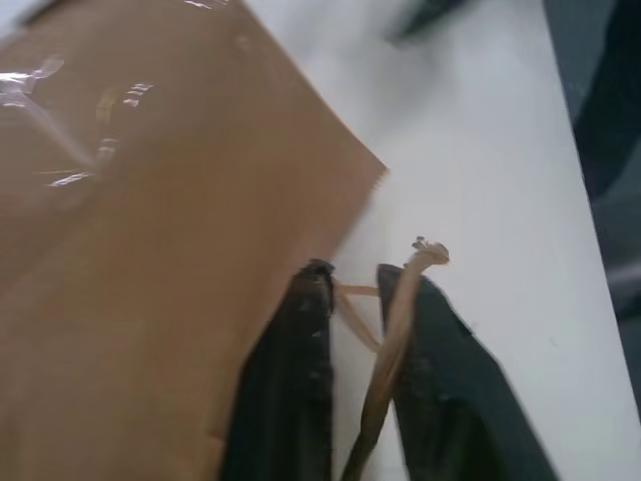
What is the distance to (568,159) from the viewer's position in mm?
200

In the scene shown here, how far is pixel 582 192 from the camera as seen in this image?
187mm

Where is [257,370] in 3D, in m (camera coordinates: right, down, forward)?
(-0.010, 0.021, 0.066)

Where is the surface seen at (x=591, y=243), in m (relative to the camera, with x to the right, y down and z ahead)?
(0.117, 0.000, 0.171)

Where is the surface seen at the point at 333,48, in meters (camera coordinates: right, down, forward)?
(0.008, -0.121, 0.248)

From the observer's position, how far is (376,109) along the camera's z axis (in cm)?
21.4

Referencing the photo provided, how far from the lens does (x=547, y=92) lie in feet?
0.756

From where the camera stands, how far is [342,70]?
235mm

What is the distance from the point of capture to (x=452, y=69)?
0.236 m

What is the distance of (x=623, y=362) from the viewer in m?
0.142

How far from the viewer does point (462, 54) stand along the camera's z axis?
0.243 m

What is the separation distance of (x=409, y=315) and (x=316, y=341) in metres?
0.018

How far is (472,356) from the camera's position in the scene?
0.217 ft
